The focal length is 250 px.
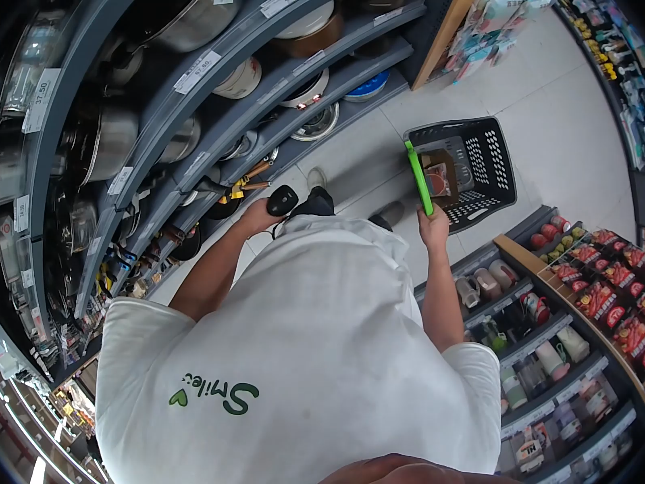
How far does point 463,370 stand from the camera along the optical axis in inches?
10.39

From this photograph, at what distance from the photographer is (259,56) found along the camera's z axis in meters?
0.522

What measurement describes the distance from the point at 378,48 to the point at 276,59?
18.00 inches

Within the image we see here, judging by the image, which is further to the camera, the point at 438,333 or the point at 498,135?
the point at 498,135

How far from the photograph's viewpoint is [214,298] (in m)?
0.380

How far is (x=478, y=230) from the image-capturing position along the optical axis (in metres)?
1.324

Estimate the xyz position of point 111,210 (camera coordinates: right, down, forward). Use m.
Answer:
(-0.565, -0.085, 0.480)

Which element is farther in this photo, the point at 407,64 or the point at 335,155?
the point at 335,155

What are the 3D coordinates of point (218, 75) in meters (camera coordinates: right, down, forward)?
(-0.194, -0.312, 0.358)

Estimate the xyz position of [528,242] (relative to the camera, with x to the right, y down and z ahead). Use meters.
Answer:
(1.188, 0.000, 1.064)

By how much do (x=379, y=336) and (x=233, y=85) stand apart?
2.057 ft

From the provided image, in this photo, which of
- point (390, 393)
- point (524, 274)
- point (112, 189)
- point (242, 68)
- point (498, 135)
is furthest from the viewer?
point (524, 274)

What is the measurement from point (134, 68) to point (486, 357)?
89.6 cm

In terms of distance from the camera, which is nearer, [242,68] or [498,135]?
[242,68]

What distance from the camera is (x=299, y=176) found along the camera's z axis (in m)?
1.410

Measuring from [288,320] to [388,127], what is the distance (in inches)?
49.29

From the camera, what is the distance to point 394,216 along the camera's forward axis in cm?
128.0

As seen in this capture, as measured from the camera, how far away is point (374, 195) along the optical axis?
135.9 cm

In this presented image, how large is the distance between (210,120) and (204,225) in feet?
3.017

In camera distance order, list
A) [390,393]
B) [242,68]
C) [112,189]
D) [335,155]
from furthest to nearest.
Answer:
1. [335,155]
2. [242,68]
3. [112,189]
4. [390,393]

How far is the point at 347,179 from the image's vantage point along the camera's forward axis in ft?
4.449

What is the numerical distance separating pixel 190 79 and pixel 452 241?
1473mm

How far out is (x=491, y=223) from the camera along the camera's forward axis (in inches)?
50.87
